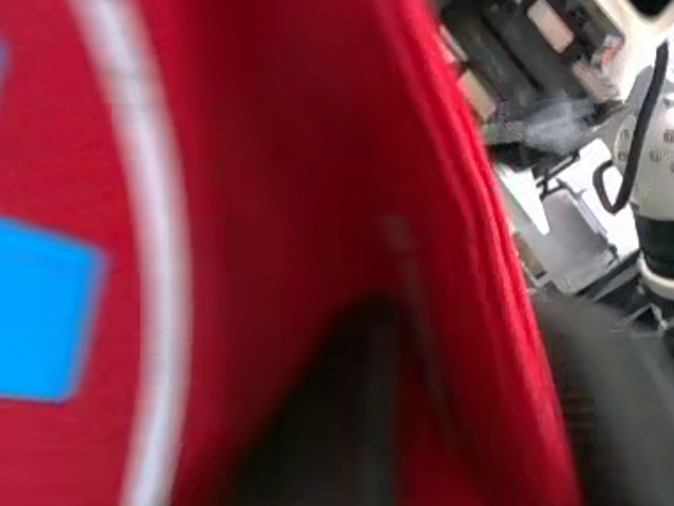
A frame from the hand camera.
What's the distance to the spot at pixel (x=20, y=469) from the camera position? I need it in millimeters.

~78 millimeters

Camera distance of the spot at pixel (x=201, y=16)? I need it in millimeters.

~89 millimeters

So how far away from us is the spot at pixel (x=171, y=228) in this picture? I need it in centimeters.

~8.9 centimeters

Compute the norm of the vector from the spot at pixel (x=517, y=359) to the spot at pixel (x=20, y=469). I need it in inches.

~2.2 inches

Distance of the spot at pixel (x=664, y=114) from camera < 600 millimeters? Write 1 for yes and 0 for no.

1

